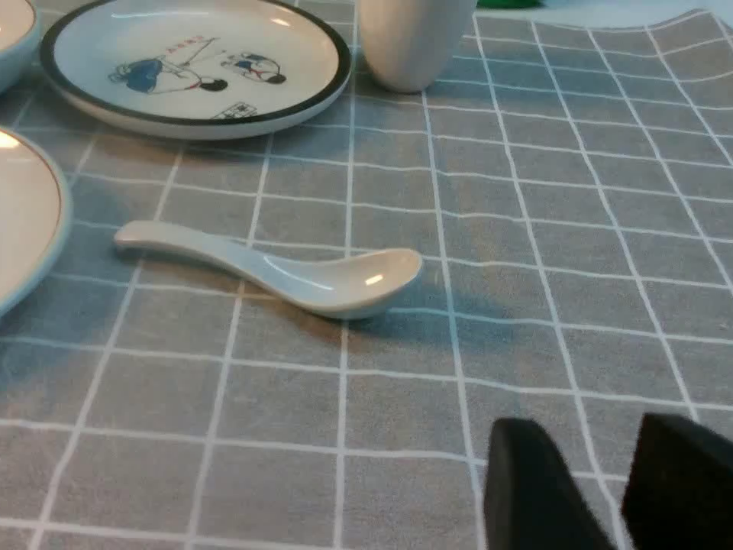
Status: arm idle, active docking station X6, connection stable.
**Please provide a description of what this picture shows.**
The picture shows a white spoon, a dark-rimmed plate with illustrated figures, and other pale vessels on a grey cloth with a white grid pattern, with dark gripper fingers at the lower right.

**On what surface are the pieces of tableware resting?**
They are resting on a grey cloth with a white grid pattern.

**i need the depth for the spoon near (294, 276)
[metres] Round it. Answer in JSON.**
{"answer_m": 0.31}

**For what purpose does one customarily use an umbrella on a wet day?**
An umbrella is used to keep oneself dry in the rain.

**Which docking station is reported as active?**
The active docking station is X6.

